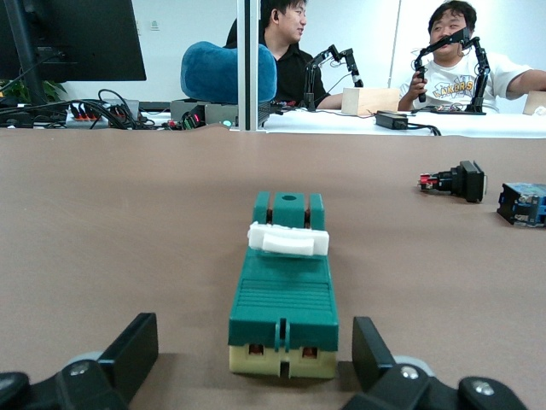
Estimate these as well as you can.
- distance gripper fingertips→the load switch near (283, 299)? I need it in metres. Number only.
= 0.038
